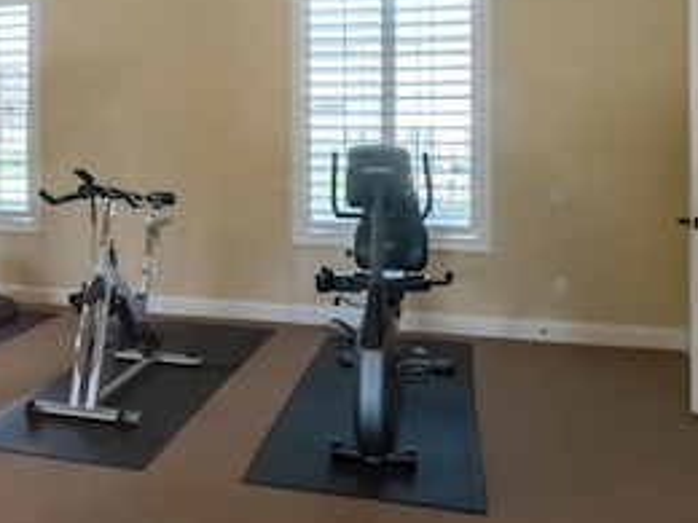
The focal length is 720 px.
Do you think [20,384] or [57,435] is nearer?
[57,435]

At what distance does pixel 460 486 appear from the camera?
2.90 m

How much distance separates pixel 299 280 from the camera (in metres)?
4.92

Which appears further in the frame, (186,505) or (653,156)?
(653,156)

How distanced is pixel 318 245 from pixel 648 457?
2.27 m

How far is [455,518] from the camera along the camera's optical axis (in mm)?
2690

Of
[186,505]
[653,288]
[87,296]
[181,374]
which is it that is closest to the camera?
[186,505]

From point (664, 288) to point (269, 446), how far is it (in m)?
2.74

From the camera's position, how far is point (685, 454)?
332 cm

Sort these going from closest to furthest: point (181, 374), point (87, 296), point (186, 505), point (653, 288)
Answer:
1. point (186, 505)
2. point (87, 296)
3. point (181, 374)
4. point (653, 288)

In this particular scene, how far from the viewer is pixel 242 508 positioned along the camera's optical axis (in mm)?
2628

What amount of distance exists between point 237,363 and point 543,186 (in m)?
2.14

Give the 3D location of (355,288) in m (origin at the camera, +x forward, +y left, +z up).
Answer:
(3.54, 0.00, -0.11)

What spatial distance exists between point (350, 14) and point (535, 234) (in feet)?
5.88

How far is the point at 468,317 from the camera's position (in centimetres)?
483

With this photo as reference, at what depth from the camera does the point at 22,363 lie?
13.0ft

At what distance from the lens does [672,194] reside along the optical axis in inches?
180

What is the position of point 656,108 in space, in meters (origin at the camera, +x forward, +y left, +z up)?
(4.50, -1.75, 0.93)

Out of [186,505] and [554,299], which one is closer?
[186,505]

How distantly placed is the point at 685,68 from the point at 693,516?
8.73 ft

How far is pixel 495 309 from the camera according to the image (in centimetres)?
480

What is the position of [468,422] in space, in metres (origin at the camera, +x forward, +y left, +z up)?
(3.49, -0.49, -0.68)

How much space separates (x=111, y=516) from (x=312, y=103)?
9.72ft
